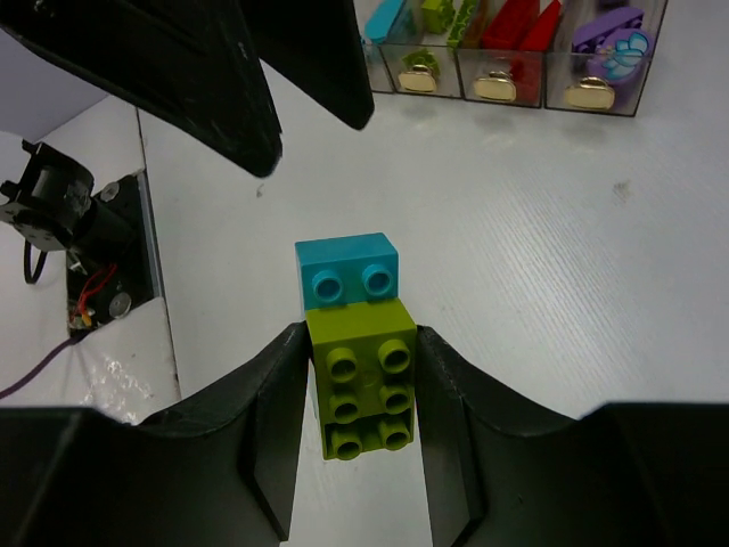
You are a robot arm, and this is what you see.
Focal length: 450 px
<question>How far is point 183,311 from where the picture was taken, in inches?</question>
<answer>18.5 inches from the camera.</answer>
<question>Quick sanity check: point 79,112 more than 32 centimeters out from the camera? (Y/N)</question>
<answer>Y.</answer>
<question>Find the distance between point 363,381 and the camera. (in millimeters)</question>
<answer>Depth: 136 millimeters.</answer>
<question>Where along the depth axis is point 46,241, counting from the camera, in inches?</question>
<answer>Depth: 17.5 inches.</answer>
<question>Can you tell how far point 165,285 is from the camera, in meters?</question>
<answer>0.492 meters or so.</answer>
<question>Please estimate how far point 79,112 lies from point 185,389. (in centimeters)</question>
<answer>~51.8 centimeters</answer>
